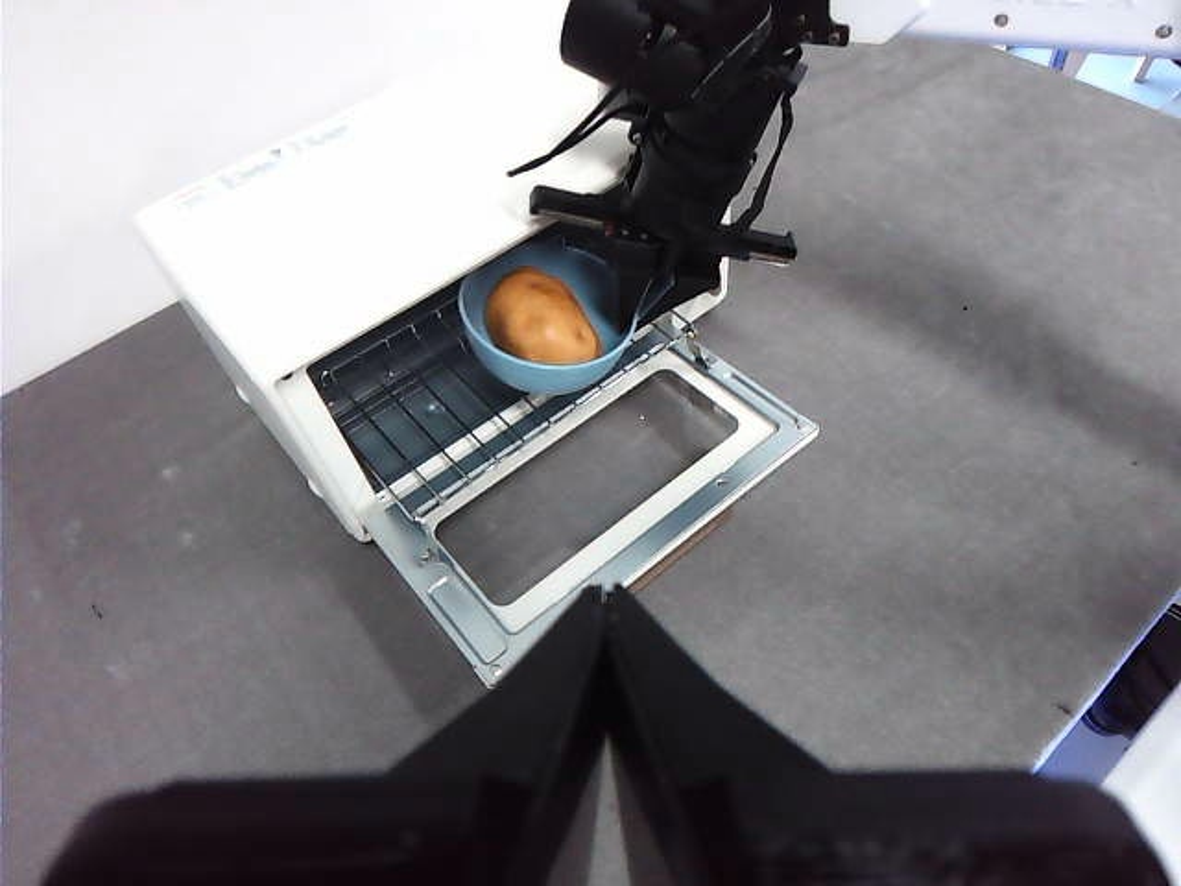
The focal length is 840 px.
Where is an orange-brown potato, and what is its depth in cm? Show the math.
Pixel: (536, 318)
Endpoints: (486, 315), (585, 315)
Apparent span = 585 - 486 = 99 px
Physical span: about 6.7 cm
Distance = focal length * physical span / apparent span = 840 * 6.7 / 99 = 56.8 cm
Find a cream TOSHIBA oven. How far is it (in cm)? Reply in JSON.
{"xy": [318, 259], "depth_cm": 50.5}
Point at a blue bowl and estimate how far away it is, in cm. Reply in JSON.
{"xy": [584, 272], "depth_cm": 58.9}
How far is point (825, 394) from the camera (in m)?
0.67
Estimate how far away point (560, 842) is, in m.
0.09
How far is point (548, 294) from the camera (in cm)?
55.7
